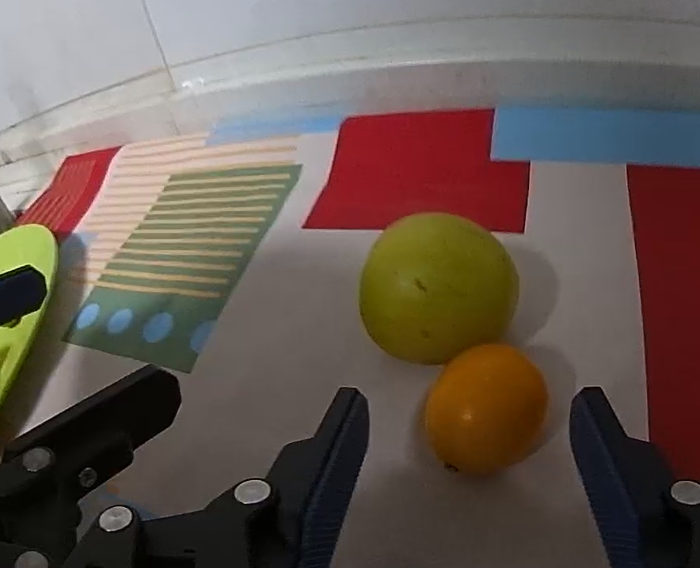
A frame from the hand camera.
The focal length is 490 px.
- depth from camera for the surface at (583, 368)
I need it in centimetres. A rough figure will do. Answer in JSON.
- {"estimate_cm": 15}
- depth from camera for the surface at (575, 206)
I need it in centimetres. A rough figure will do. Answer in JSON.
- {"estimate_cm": 20}
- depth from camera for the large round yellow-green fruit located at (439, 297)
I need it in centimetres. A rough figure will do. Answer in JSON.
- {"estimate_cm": 13}
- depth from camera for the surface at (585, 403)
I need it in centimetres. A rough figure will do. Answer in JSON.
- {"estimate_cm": 10}
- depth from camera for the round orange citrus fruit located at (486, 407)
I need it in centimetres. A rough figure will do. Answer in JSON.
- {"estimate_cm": 12}
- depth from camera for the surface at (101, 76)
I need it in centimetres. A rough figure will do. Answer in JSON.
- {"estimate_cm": 35}
